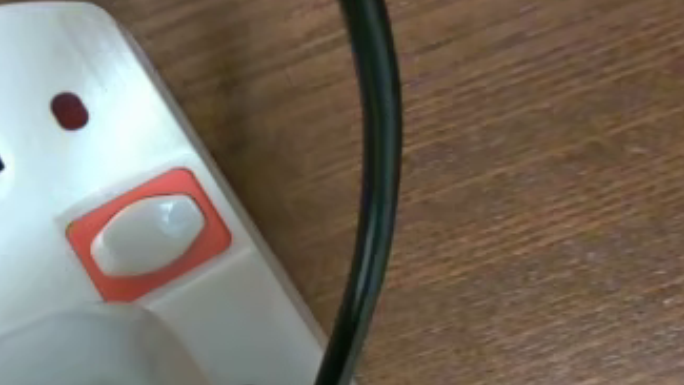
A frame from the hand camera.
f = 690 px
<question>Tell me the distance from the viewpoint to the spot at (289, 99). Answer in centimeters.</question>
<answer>~13.7 centimeters</answer>
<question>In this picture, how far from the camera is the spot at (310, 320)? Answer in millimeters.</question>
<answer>~117 millimeters</answer>
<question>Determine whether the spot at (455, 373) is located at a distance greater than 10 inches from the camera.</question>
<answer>no</answer>
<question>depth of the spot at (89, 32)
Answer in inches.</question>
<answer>~4.7 inches</answer>
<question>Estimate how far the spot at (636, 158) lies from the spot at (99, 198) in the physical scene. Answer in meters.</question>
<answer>~0.097 meters</answer>
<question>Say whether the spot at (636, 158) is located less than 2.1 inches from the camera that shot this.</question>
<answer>no</answer>
